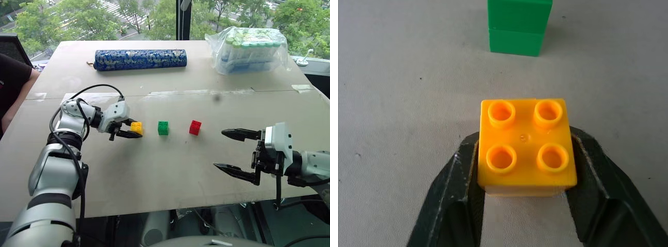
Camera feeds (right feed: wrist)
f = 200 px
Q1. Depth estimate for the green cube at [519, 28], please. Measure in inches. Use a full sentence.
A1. The green cube at [519, 28] sits 4.5 inches from the camera.

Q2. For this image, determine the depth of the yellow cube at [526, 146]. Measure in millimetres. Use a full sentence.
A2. The yellow cube at [526, 146] appears at a camera distance of 75 millimetres.

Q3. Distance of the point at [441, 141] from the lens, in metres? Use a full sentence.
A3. The point at [441, 141] appears at a camera distance of 0.112 metres.

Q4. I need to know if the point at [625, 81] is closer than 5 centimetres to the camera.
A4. No

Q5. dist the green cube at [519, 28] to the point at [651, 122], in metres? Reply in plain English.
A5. Straight-line distance, the green cube at [519, 28] to the point at [651, 122]: 0.091 metres.

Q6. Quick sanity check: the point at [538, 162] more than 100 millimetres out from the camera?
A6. No

